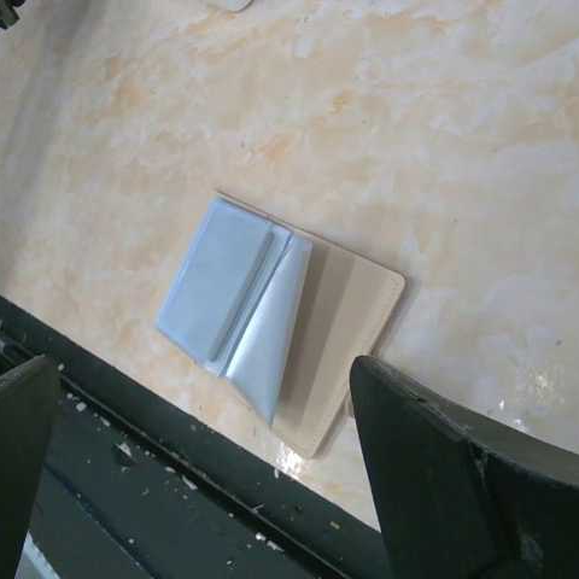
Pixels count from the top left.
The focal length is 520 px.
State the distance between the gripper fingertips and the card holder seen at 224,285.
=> 172 mm away.
